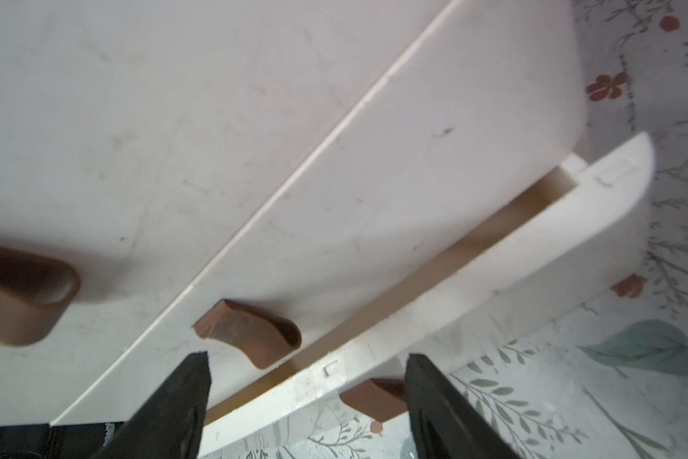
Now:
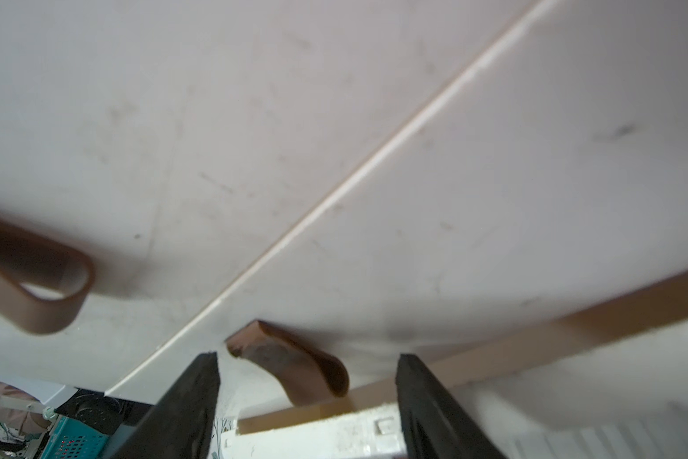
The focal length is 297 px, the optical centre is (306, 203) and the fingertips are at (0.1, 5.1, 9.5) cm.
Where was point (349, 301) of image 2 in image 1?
[298, 270]
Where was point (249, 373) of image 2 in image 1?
[219, 354]
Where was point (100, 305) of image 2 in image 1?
[73, 314]
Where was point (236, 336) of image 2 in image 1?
[204, 318]
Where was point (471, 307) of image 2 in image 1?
[382, 259]
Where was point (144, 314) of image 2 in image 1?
[116, 315]
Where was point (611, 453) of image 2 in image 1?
[479, 344]
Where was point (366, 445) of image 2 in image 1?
[319, 389]
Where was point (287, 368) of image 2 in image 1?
[249, 338]
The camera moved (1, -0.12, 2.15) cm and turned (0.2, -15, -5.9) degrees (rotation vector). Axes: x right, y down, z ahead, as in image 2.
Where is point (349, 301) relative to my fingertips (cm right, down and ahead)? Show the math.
In image 1: (298, 270)
Lens distortion: small
Corrected for the turn = (298, 270) rotated by (-0.2, 15, 5.9) degrees = (370, 276)
Disparity in y = 276 - 301 = -25 px
Pixels from centre = 276 - 203 = 73 px
Depth = (focal length · move down - pixels from centre · move ahead) / disparity = (297 · (-0.12) - 73 · 2.15) / (-25) = (-35.64 - 156.95) / (-25) = -192.59 / (-25) = 7.7 cm
Right of the camera = (x - centre x) · depth / focal length = (349 - 306) · 7.7 / 297 = 1.1 cm
Down from the camera = (y - centre y) · depth / focal length = (301 - 203) · 7.7 / 297 = 2.5 cm
Offset = (right, down, depth) - fingertips = (1.1, 2.5, 7.7) - (0.1, 5.1, 9.5) = (1.0, -2.6, -1.8) cm
Between the fingers? no
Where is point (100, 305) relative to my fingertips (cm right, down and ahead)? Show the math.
In image 1: (73, 314)
Lens distortion: small
Corrected for the turn = (73, 314) rotated by (-0.2, 15, 5.9) degrees = (171, 281)
Disparity in x = 171 - 100 = 71 px
Pixels from centre = 171 - 306 = -135 px
Depth = (focal length · move right - pixels from centre · move ahead) / disparity = (297 · 1 - (-135) · 2.15) / 71 = (297 - (-290.25)) / 71 = 587.25 / 71 = 8.3 cm
Right of the camera = (x - centre x) · depth / focal length = (100 - 306) · 8.3 / 297 = -5.8 cm
Down from the camera = (y - centre y) · depth / focal length = (305 - 203) · 8.3 / 297 = 2.9 cm
Offset = (right, down, depth) - fingertips = (-5.8, 2.9, 8.3) - (0.1, 5.1, 9.5) = (-5.9, -2.2, -1.2) cm
Between the fingers? no
